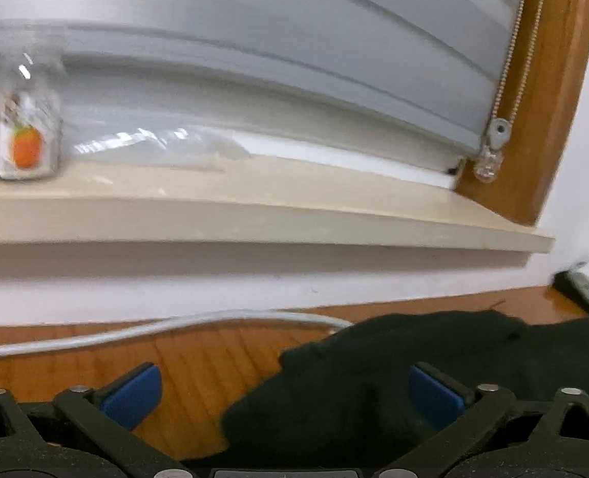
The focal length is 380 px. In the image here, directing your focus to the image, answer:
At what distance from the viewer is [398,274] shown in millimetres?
390

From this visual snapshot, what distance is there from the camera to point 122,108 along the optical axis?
26.0cm

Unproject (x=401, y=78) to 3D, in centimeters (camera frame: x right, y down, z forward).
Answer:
(11.0, -16.7, 35.9)

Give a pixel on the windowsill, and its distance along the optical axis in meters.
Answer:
(226, 210), 0.221 meters

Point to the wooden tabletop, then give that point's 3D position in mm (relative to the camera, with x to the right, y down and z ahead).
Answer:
(200, 364), at (-63, 84, 243)

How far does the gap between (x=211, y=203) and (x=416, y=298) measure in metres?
0.295

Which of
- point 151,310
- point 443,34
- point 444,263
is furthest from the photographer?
point 444,263

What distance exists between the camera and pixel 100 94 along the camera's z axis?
246 mm

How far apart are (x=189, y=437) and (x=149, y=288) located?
0.378ft

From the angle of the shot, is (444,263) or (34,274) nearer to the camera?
(34,274)

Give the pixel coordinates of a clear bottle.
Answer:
(26, 128)

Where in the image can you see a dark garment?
(511,355)

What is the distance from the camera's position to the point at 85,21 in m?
0.209

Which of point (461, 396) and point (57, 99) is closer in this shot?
point (461, 396)

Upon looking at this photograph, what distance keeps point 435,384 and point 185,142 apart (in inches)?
8.71

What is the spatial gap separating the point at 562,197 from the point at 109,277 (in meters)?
0.657

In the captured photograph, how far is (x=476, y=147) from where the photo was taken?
456mm

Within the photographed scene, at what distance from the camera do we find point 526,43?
0.389 metres

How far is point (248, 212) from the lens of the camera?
0.228 metres

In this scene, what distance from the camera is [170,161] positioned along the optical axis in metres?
0.247

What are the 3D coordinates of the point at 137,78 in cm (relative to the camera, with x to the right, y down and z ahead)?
(-11.7, -12.4, 25.5)
